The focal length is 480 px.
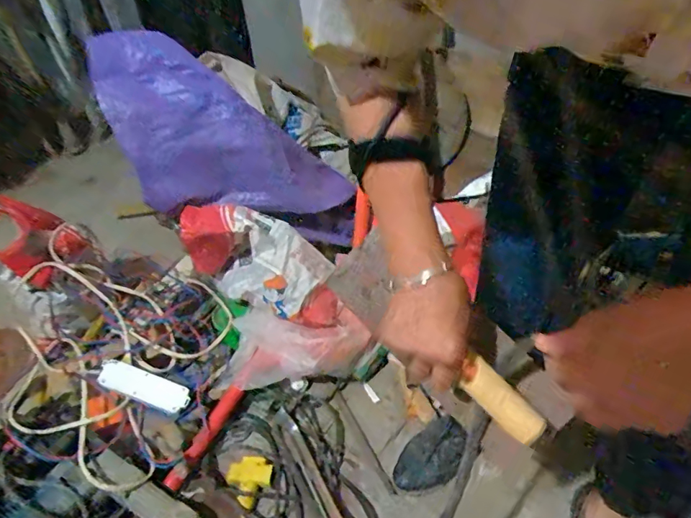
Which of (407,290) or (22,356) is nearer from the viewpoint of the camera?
(407,290)

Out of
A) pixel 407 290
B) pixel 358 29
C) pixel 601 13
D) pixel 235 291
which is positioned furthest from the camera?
pixel 235 291

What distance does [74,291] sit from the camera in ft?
3.355

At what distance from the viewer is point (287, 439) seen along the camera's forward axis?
0.904m

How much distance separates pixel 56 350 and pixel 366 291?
873 mm

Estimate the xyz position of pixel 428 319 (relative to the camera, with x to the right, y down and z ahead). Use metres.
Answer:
(0.069, 0.050, 0.395)

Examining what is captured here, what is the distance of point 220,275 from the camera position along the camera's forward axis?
1.025 meters

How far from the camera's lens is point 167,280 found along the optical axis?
1.260m

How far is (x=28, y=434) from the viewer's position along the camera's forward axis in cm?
84.9

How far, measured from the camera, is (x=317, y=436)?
35.66 inches

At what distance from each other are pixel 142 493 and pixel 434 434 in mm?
507

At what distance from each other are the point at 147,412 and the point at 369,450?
1.384 ft

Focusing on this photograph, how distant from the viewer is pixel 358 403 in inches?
37.33

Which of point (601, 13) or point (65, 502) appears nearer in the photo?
point (601, 13)

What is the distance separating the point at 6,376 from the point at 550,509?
3.911ft

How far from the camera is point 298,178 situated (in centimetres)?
114.0

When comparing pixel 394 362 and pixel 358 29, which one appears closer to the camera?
pixel 358 29

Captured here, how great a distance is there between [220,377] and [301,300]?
24.4cm

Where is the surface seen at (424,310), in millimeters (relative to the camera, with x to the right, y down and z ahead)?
(66, 43, 398)

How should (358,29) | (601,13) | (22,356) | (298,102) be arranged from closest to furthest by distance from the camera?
(601,13) → (358,29) → (22,356) → (298,102)

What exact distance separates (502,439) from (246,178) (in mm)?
743

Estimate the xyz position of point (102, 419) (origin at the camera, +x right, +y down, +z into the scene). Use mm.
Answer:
(-457, 302, 900)

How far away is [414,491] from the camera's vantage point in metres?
0.796
